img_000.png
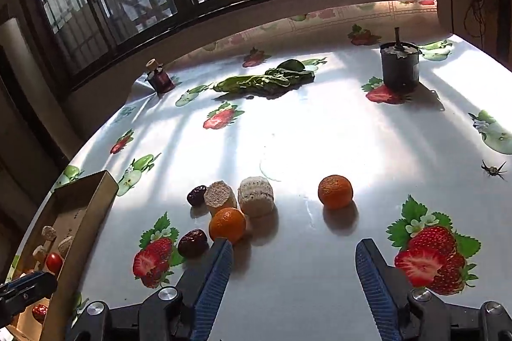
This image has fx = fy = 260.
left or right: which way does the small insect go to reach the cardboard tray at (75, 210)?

Left.

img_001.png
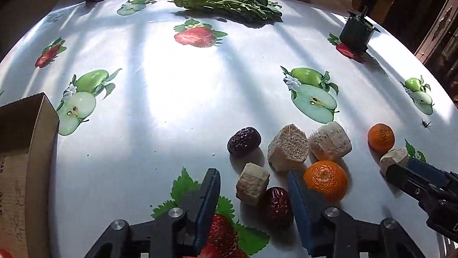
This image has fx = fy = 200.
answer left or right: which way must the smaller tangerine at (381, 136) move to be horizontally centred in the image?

Left.

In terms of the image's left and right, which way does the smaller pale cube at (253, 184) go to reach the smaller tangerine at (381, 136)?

Right.

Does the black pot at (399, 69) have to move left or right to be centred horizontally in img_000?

Left.

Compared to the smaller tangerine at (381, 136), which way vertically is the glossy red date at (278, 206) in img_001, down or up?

Down.

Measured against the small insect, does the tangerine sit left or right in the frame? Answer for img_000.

Left.

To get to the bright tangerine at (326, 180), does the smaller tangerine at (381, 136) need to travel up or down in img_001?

Down.

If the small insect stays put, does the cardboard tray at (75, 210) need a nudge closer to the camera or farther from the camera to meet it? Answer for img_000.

Closer.

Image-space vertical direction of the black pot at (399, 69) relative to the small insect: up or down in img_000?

Up.

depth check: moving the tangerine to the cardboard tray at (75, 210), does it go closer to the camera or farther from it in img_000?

Farther.

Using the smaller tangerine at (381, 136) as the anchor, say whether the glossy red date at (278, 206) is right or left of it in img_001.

Left.

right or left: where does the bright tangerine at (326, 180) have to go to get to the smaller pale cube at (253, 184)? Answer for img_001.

Left.

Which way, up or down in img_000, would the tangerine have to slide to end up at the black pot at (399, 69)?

Up.

